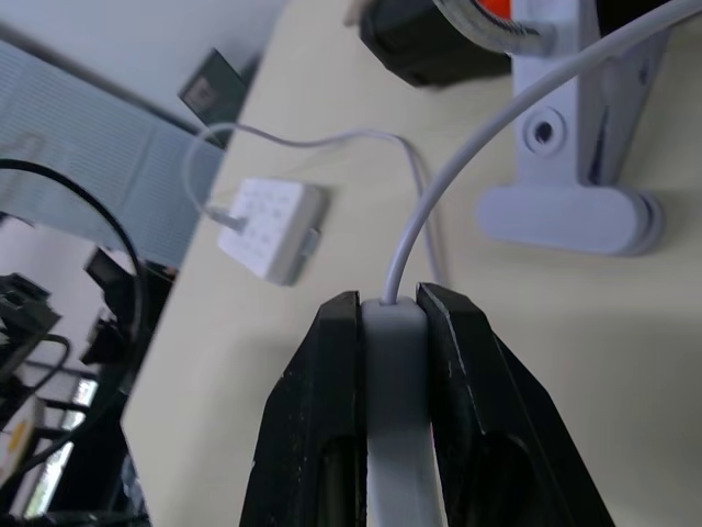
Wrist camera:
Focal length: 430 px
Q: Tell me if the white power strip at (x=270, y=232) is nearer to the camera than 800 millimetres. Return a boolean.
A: true
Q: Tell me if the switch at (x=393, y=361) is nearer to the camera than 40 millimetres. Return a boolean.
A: false
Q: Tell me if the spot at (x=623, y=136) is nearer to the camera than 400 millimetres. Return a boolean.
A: true
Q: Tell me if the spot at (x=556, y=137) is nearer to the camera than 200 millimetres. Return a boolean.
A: true
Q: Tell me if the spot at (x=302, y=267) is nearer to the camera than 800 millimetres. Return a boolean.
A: true
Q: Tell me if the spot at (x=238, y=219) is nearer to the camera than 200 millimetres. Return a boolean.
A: false
